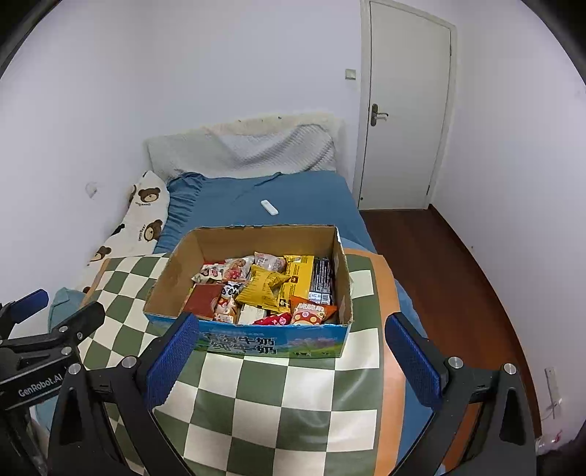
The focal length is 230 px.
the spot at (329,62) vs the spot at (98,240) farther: The spot at (329,62)
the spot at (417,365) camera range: 73 mm
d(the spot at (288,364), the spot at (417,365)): 323 mm
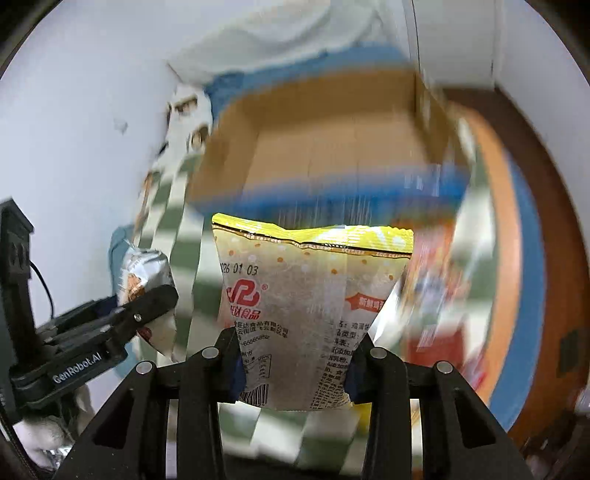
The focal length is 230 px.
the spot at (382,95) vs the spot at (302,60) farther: The spot at (302,60)
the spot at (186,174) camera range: 480 mm
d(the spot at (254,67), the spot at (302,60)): 361 mm
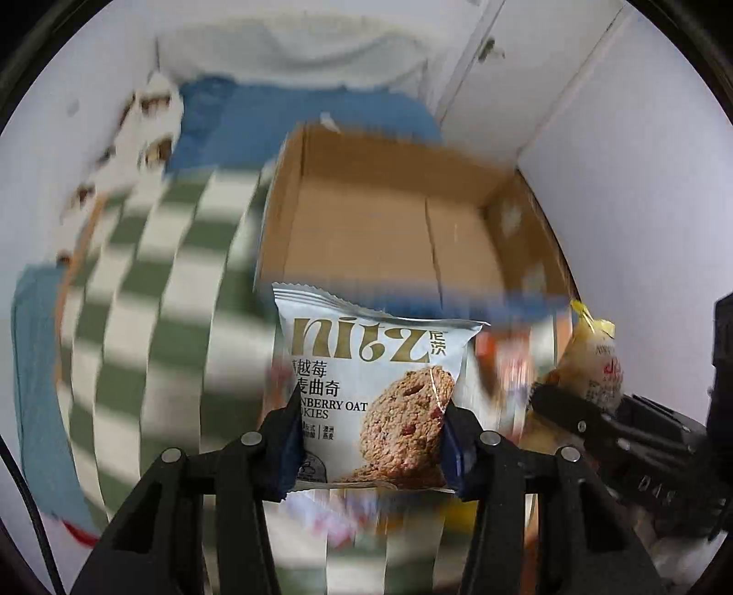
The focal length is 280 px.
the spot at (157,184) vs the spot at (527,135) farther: The spot at (527,135)
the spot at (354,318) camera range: 102 mm
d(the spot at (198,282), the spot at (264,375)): 148 mm
